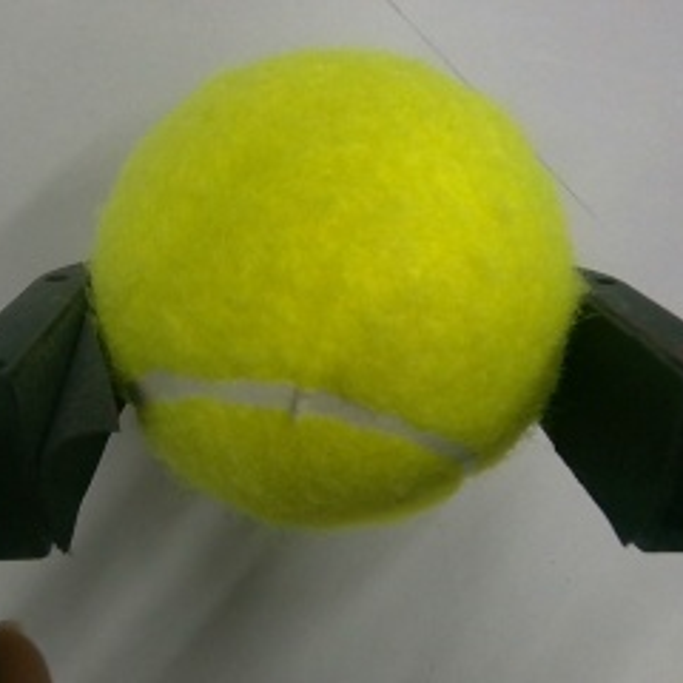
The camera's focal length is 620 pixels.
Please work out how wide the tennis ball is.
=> I'd put it at 55 millimetres.
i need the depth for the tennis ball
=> Maybe 58 millimetres.
